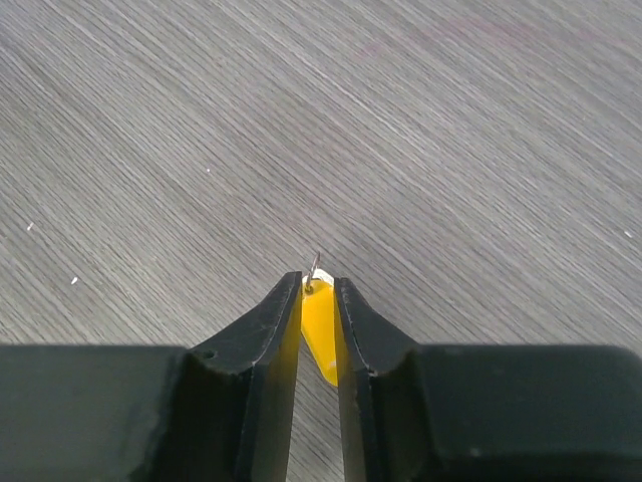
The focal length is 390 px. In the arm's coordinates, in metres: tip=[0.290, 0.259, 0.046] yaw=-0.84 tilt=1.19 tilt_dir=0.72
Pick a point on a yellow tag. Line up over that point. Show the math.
Yellow tag: pixel (319, 325)
Going straight down, the gripper lands at: (313, 297)
Gap right in the picture ≈ 0.003 m
Gap up in the picture ≈ -0.012 m
Picture right, in the arm's axes = (cos(yaw), sin(yaw)) = (cos(-0.84), sin(-0.84)) = (0.667, -0.745)
Picture up, in the arm's axes = (-sin(yaw), cos(yaw)) = (0.745, 0.667)
Move = gap right * picture right + gap up * picture up = 0.003 * (0.667, -0.745) + (-0.012) * (0.745, 0.667) = (-0.007, -0.010) m
Goal = tip + move = (0.290, 0.259) + (-0.007, -0.010) = (0.283, 0.249) m
Distance to move = sqrt((-0.007)^2 + (-0.010)^2) = 0.012 m
Already lined up (within 0.02 m)? 0.012 < 0.02, so yes
